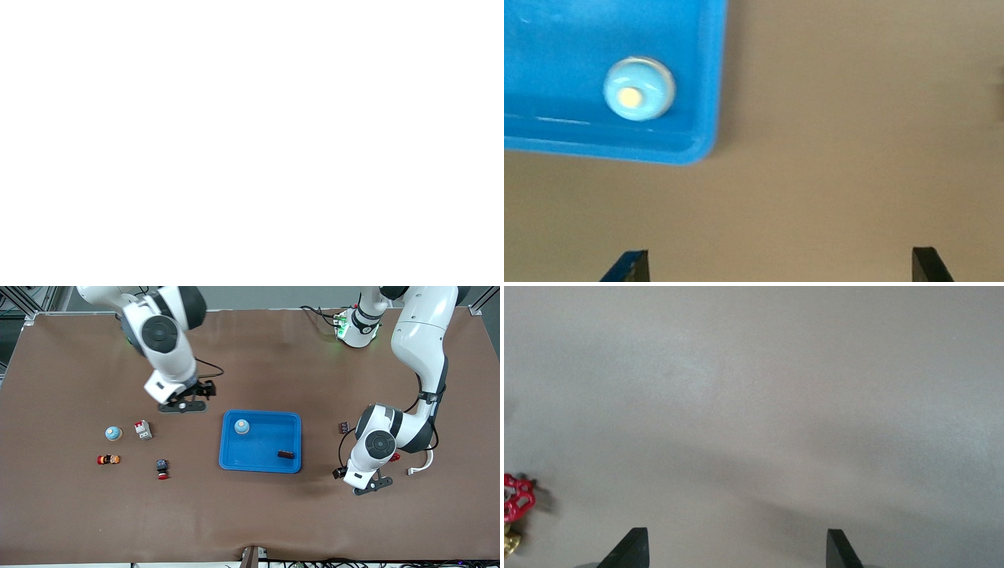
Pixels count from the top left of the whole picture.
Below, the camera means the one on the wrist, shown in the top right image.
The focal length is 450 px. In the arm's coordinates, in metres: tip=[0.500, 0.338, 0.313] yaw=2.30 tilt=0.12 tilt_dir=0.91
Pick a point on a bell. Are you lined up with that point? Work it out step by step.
Bell: at (637, 88)
Spot straight below the gripper: (789, 80)
Gap right in the image ≈ -0.143 m
Gap up in the image ≈ 0.005 m
Image right, in the arm's axes = (cos(yaw), sin(yaw)) = (cos(2.30), sin(2.30)) = (-0.666, 0.746)
Image up, in the arm's axes = (-sin(yaw), cos(yaw)) = (-0.746, -0.666)
Move = gap right × image right + gap up × image up = -0.143 × (-0.666, 0.746) + 0.005 × (-0.746, -0.666) = (0.092, -0.110) m
Target = tip + move = (0.500, 0.338) + (0.092, -0.110) = (0.592, 0.228) m
Distance to move = √(0.092² + (-0.110)²) = 0.143 m
Lined up (within 0.02 m)? 0.143 ≥ 0.02, so no
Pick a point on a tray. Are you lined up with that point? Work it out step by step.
Tray: at (577, 12)
Spot straight below the gripper: (789, 80)
Gap right in the image ≈ -0.208 m
Gap up in the image ≈ 0.075 m
Image right, in the arm's axes = (cos(yaw), sin(yaw)) = (cos(2.30), sin(2.30)) = (-0.666, 0.746)
Image up, in the arm's axes = (-sin(yaw), cos(yaw)) = (-0.746, -0.666)
Move = gap right × image right + gap up × image up = -0.208 × (-0.666, 0.746) + 0.075 × (-0.746, -0.666) = (0.083, -0.205) m
Target = tip + move = (0.500, 0.338) + (0.083, -0.205) = (0.583, 0.133) m
Distance to move = √(0.083² + (-0.205)²) = 0.221 m
Lined up (within 0.02 m)? 0.221 ≥ 0.02, so no
